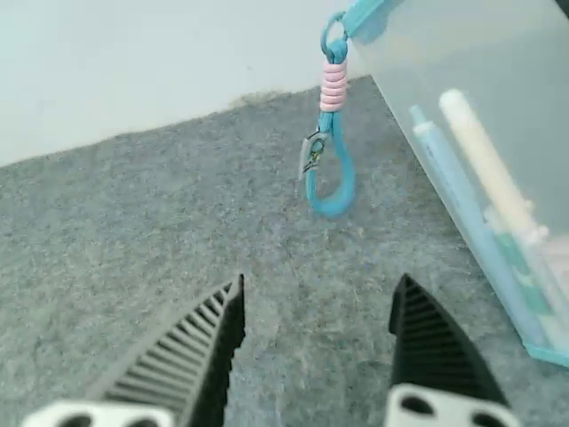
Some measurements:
The surface at x=371, y=168 and the surface at x=164, y=46 differ in depth, and the closer of them is the surface at x=371, y=168.
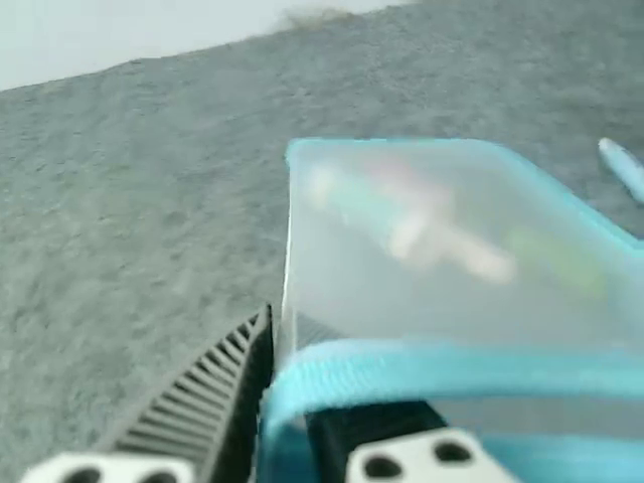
The surface at x=512, y=108 and the surface at x=72, y=380 differ in depth, and the closer of them is the surface at x=72, y=380.
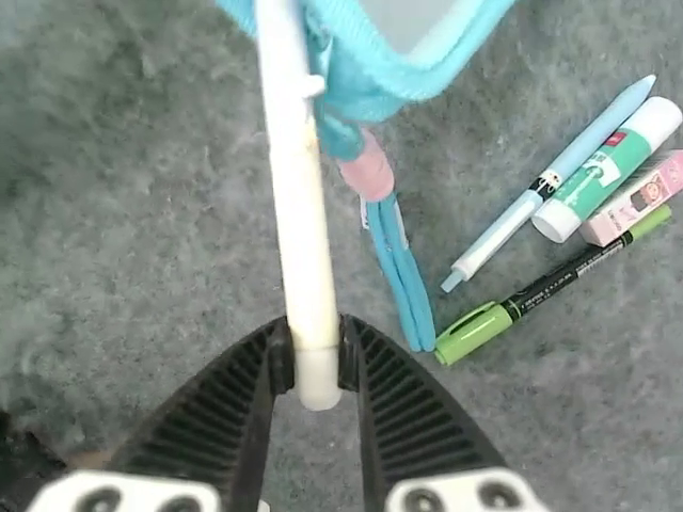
The surface at x=398, y=214 and the surface at x=223, y=453 differ in depth, and the closer of them is the surface at x=223, y=453.
